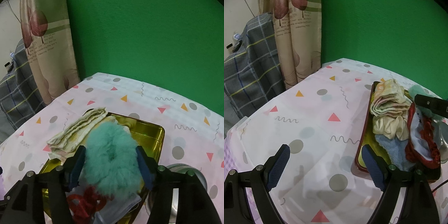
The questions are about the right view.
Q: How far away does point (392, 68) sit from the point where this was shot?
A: Looks like 0.422 m.
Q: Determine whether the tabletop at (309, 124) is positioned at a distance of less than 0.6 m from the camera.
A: Yep
